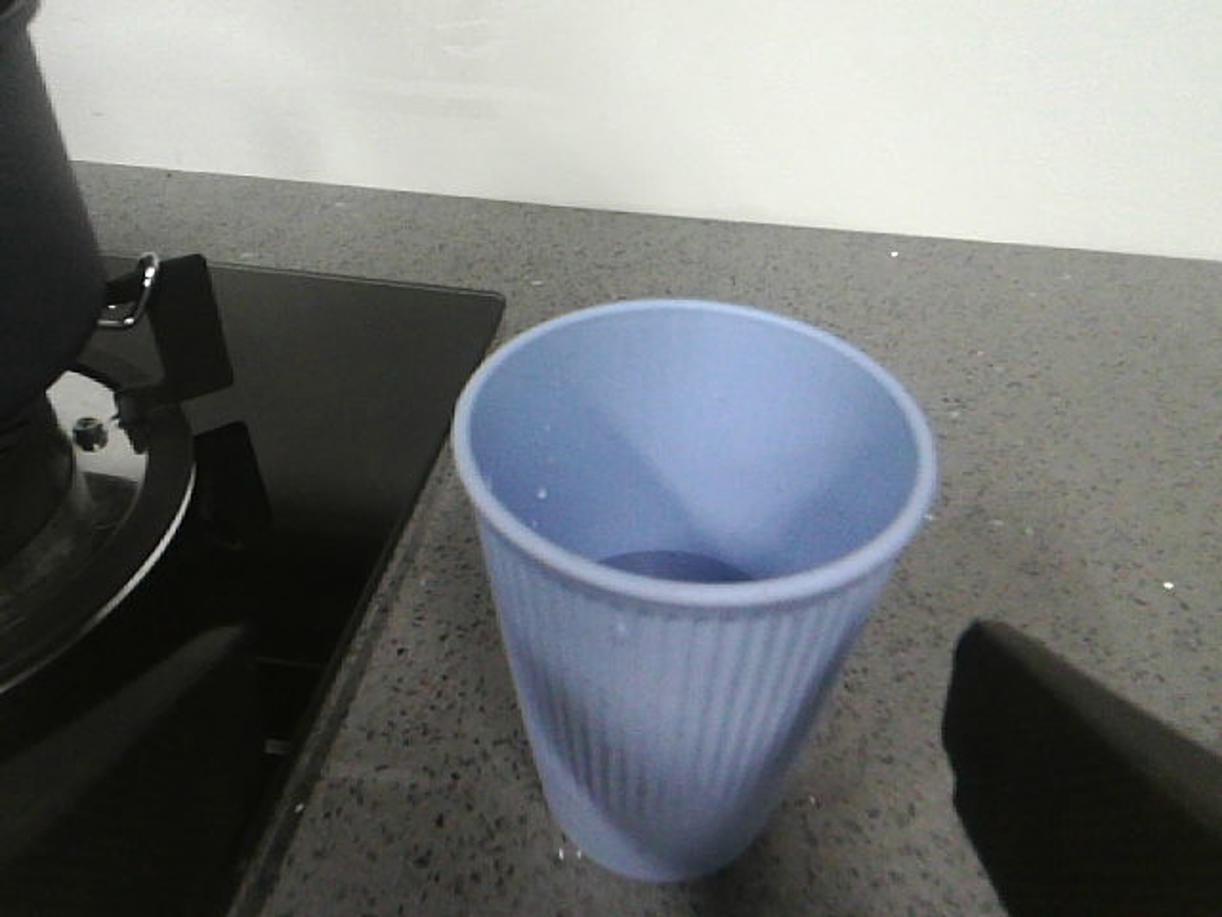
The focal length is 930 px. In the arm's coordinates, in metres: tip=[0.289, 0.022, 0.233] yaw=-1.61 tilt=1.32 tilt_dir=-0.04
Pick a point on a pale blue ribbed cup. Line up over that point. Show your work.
Pale blue ribbed cup: pixel (692, 595)
Spot straight below the gripper: below the image
Offset right in the image: about 0.010 m
Offset up in the image: about 0.018 m
Image right, in the arm's axes = (cos(yaw), sin(yaw)) = (cos(-1.61), sin(-1.61)) = (-0.039, -0.999)
Image up, in the arm's axes = (-sin(yaw), cos(yaw)) = (0.999, -0.039)
Move = offset right * image right + offset up * image up = 0.010 * (-0.039, -0.999) + 0.018 * (0.999, -0.039) = (0.018, -0.011) m
Target = tip + move = (0.289, 0.022) + (0.018, -0.011) = (0.307, 0.011) m
Distance to move = sqrt(0.018^2 + (-0.011)^2) = 0.021 m
Lined up to begin with (within 0.02 m)? 0.021 >= 0.02, so no
